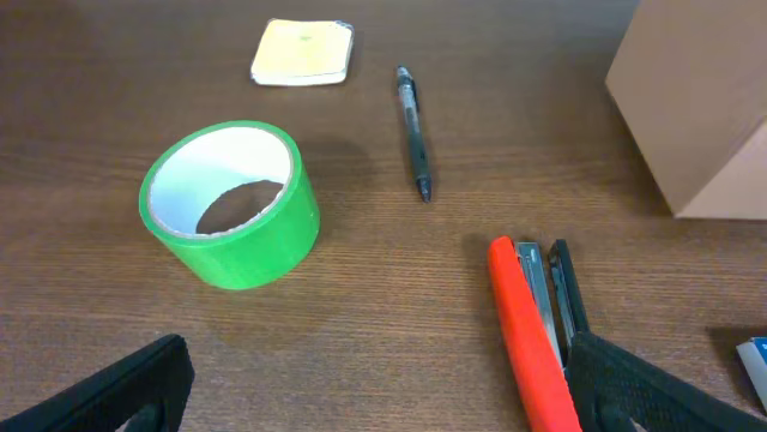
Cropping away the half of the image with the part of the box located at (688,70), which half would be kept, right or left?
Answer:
left
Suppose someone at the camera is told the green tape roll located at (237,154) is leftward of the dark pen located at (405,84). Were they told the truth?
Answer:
yes
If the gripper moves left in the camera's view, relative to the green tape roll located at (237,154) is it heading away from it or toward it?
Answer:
toward it
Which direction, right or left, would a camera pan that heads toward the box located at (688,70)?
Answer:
right
